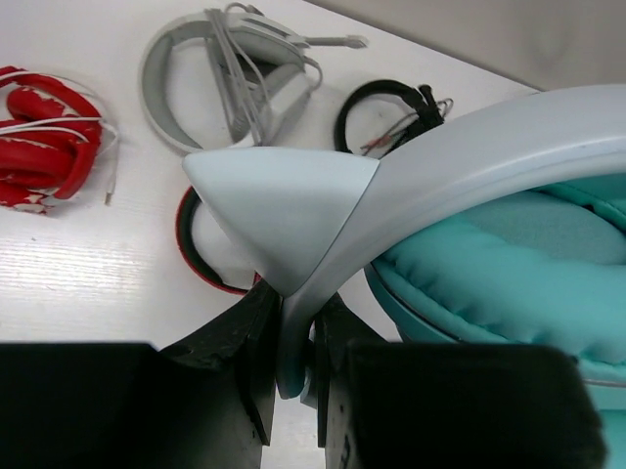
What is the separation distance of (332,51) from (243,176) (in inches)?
21.49

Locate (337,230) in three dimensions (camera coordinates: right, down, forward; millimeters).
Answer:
(6, -2, 97)

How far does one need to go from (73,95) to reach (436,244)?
1.380ft

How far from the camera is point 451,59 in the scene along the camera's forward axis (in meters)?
0.667

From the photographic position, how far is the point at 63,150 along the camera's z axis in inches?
14.76

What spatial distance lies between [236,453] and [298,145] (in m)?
0.500

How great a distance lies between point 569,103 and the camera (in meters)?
0.075

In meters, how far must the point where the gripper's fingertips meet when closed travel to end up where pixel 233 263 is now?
0.355

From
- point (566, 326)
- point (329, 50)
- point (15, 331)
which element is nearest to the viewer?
point (566, 326)

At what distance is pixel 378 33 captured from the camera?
612 millimetres

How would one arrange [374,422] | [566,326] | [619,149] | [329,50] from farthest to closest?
[329,50], [566,326], [619,149], [374,422]

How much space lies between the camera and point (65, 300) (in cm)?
42.1

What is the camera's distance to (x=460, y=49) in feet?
2.137

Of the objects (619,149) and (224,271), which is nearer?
(619,149)

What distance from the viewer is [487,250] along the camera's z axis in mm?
96

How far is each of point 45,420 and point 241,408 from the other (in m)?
0.041

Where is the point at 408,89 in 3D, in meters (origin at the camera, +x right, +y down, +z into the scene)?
(0.140, -0.219, 0.564)

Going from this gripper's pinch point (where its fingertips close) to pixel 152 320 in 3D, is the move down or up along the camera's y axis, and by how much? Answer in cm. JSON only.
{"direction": "down", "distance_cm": 8.1}

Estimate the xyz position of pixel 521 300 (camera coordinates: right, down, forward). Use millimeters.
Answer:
(50, 15, 92)

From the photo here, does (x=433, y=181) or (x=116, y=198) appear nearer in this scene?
(x=433, y=181)

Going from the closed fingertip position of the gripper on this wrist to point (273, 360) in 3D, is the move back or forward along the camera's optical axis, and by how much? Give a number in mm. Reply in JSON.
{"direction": "back", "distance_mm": 36}

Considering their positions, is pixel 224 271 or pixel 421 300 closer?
pixel 421 300

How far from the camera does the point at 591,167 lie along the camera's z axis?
71 millimetres

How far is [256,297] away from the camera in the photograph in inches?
4.50

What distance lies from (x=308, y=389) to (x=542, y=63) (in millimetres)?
764

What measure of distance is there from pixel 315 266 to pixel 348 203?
0.76 inches

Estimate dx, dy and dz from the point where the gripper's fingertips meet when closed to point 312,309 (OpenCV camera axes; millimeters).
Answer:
(6, 3, -42)
